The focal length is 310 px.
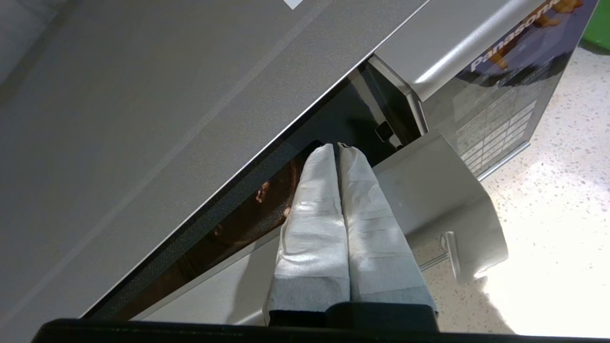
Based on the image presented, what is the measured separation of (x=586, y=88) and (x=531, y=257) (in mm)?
184

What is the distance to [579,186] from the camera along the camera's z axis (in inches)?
11.83

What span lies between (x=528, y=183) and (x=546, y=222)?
1.67 inches

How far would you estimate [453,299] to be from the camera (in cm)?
33.1

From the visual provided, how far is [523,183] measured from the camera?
0.323 m

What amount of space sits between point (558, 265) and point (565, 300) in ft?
0.105

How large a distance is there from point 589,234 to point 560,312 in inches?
3.13

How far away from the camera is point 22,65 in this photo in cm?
33.9

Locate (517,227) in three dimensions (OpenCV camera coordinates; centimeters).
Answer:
(22.0, 5.7, 31.7)

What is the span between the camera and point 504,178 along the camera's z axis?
0.332 metres

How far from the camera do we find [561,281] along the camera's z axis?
0.292 m

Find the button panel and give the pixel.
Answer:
(496, 128)

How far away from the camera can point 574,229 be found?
0.971 ft

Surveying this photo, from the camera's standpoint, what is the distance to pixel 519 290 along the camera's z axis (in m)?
0.305

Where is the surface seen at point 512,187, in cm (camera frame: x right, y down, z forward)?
(22.1, 1.6, 32.7)
